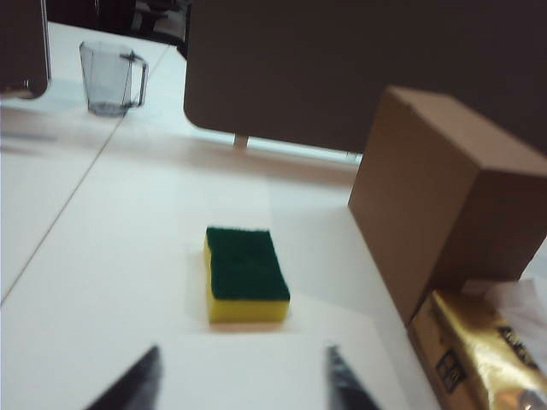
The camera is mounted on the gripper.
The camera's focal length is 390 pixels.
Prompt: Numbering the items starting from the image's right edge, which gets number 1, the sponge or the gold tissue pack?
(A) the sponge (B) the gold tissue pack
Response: (B)

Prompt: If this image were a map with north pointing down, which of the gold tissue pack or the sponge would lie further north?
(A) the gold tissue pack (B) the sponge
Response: (A)

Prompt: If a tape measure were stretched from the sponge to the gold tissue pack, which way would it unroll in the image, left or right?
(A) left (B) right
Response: (B)

